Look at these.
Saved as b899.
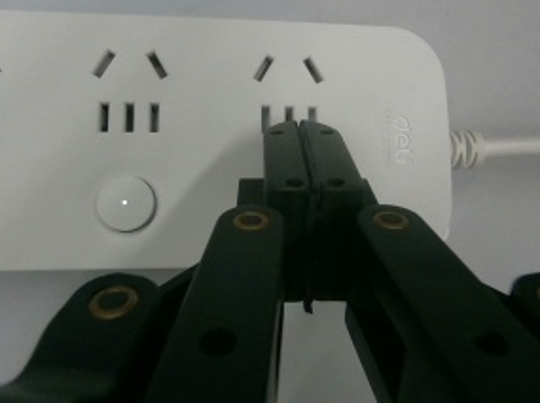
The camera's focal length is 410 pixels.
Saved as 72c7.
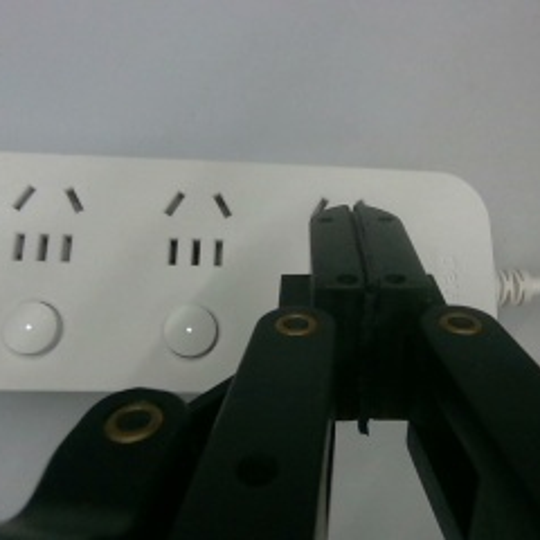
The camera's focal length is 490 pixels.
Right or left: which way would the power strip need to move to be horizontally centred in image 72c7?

right

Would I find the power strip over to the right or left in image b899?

left

